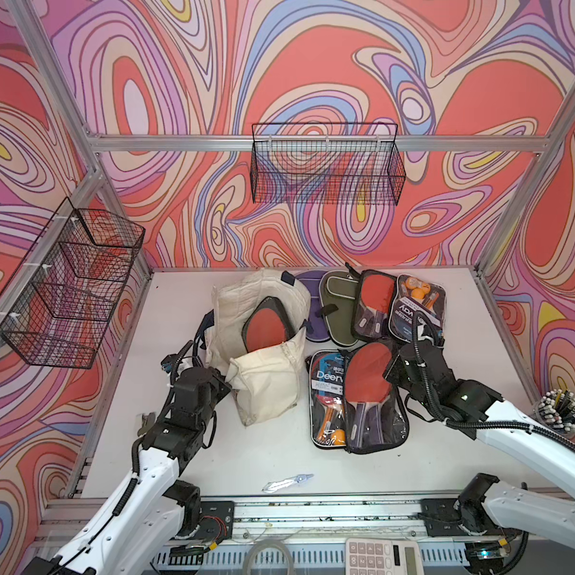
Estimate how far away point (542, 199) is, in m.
0.975
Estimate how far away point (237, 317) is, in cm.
103.4
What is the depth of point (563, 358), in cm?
89.0
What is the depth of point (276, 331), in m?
0.947
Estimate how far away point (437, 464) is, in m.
0.830
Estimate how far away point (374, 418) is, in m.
0.796
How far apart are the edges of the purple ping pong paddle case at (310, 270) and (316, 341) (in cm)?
26.8
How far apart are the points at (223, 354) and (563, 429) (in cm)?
81.4
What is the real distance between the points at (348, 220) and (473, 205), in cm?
38.2
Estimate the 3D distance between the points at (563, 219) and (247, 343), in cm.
88.3
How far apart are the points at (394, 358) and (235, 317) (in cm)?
50.2
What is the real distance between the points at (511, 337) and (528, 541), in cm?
57.7
